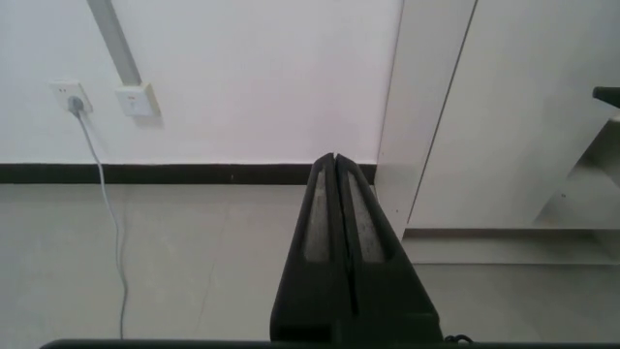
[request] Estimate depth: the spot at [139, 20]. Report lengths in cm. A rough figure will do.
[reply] 57 cm.
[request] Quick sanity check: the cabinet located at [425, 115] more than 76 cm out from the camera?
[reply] No.
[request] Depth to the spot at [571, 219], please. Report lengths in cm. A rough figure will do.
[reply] 60 cm.
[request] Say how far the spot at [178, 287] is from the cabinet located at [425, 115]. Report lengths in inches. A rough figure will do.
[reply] 22 in.
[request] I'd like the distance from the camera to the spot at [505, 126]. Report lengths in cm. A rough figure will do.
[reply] 43 cm.
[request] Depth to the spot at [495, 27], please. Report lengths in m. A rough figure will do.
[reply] 0.34 m.
